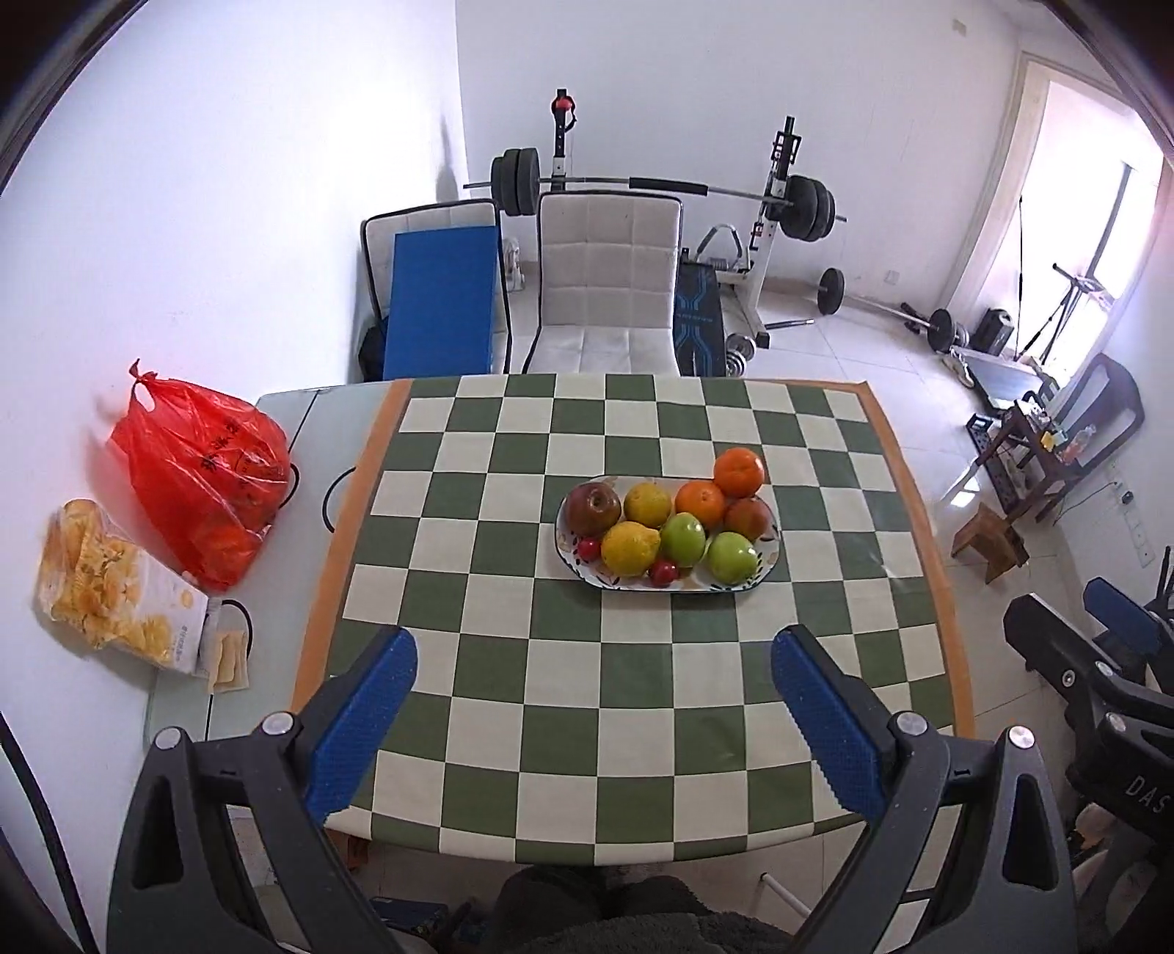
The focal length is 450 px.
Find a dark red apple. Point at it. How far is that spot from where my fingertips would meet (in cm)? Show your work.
Where the fingertips would meet: pixel (590, 615), depth ≈ 13.1 cm
Dark red apple: pixel (593, 507), depth ≈ 49.3 cm
Ahead = object depth − fingertip depth = 49.3 − 13.1 = 36.2 cm
Right of the fingertips ≈ 0.2 cm
Down from the fingertips ≈ -2.5 cm
Total distance = √(ahead² + right² + down²) = √(36.2² + 0.2² + (-2.5)²) = 36.3 cm
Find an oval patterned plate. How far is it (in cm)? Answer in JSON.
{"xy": [767, 565], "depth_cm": 49.8}
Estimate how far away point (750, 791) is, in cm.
37.5
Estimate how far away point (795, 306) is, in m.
2.21
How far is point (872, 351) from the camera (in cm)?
202.0
